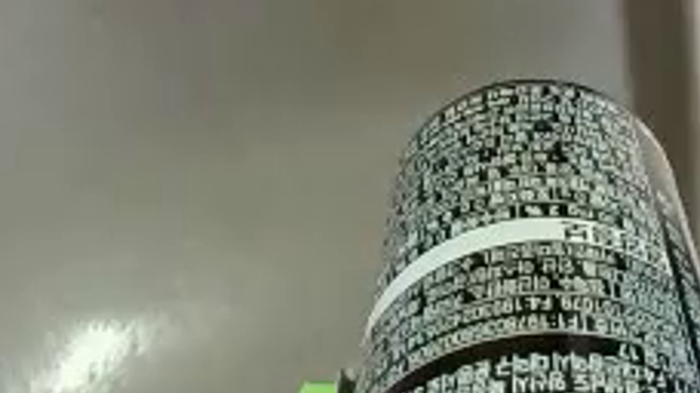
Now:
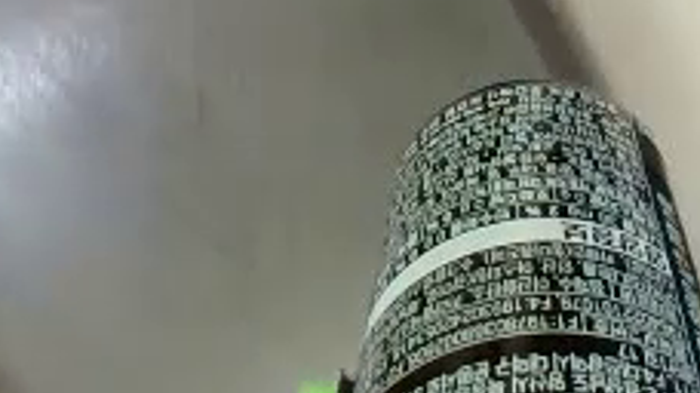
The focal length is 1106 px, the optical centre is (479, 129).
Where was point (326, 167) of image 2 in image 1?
[362, 74]
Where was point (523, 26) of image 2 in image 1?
out of view
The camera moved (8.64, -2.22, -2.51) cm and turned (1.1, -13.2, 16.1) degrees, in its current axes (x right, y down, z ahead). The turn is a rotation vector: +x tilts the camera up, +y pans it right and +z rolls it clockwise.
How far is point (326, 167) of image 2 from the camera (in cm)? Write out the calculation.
Match in image 1: (362, 74)
Lens distortion: small
With the camera's turn undone = (362, 74) rotated by (-1.1, 13.2, -16.1) degrees = (607, 94)
Shift in x = 607 − 326 = 281 px
Pixels from centre = 607 − 479 = 128 px
Depth = (focal length × move right − pixels from centre × move ahead) ÷ shift = (1106 × 8.64 − 128 × (-2.51)) ÷ 281 = (9555.84 − (-321.28)) ÷ 281 = 9877.12 ÷ 281 = 35.1 cm
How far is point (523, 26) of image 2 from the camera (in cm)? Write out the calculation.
Match in image 1: out of view, so can't triangulate
Depth by eye ≈ 32.6 cm
